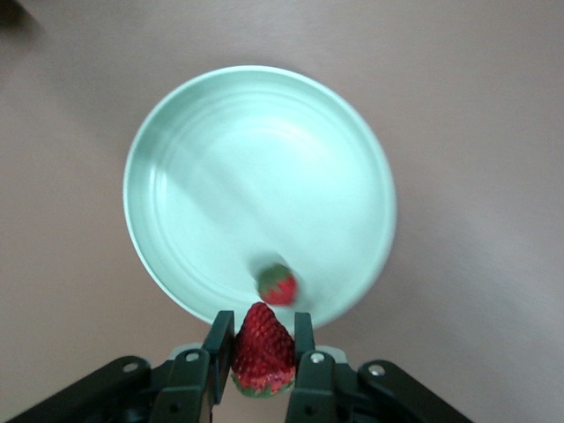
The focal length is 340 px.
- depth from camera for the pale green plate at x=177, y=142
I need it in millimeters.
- 257 mm
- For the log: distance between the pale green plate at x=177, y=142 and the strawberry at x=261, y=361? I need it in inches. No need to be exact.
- 7 in
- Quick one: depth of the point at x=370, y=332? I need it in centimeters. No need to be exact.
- 29 cm
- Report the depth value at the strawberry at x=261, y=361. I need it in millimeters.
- 138 mm
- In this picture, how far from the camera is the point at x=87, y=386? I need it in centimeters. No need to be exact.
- 10 cm
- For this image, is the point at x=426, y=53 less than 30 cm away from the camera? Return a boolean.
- True
